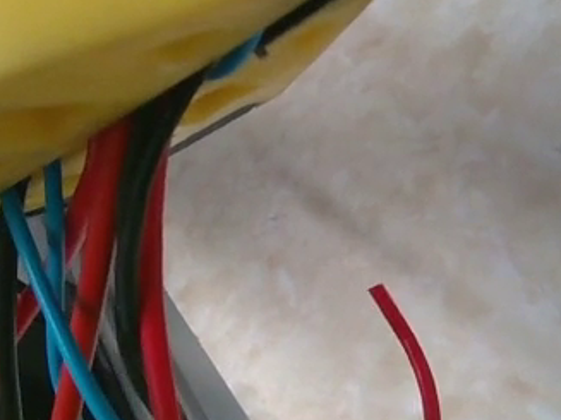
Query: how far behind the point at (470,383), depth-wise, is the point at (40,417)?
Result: 14.7 cm
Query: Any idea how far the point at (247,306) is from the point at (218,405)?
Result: 5.3 cm
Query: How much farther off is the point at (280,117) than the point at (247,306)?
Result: 7.6 cm
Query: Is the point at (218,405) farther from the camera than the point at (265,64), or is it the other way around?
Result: the point at (218,405)
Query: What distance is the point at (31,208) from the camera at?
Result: 8.2 cm
